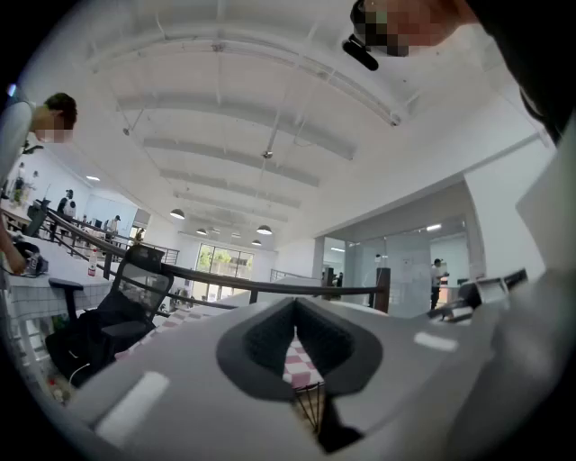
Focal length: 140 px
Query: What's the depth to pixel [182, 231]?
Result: About 5.26m
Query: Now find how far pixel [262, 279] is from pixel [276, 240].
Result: About 1.92m
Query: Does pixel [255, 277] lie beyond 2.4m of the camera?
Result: Yes
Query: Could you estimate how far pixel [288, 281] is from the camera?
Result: About 2.62m
